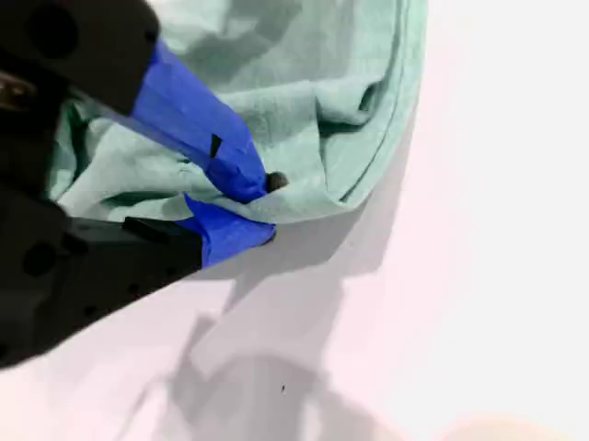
- The surface at (490, 263) is how far from the camera? I need it in cm. Roughly is fine. Return JSON.
- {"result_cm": 13}
- Figure out whether the surface at (527, 266) or the surface at (396, 265) is nearer the camera. Return JSON.
- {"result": "surface at (527, 266)"}
- The surface at (362, 219) vs the surface at (531, 184): is the first one farther from the camera? Return JSON.
- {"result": true}
- depth from camera for the surface at (328, 226)
I need it in cm. Roughly is fine. Return JSON.
- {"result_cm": 16}
- Work out how far the surface at (362, 219) is from the surface at (396, 265). I need it in cm. Roughly is fine. Return JSON.
- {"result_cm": 2}
